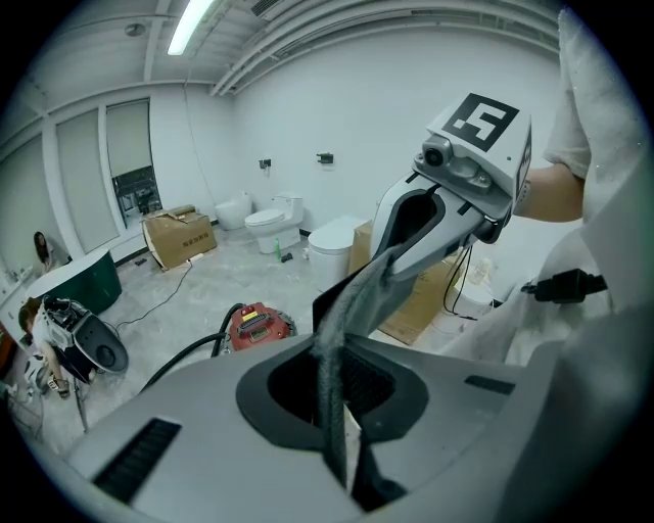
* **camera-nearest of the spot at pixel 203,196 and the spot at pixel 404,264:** the spot at pixel 404,264
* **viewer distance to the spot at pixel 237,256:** 5.7 feet
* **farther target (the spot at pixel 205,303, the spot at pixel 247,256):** the spot at pixel 247,256
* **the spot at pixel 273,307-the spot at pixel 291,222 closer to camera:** the spot at pixel 273,307
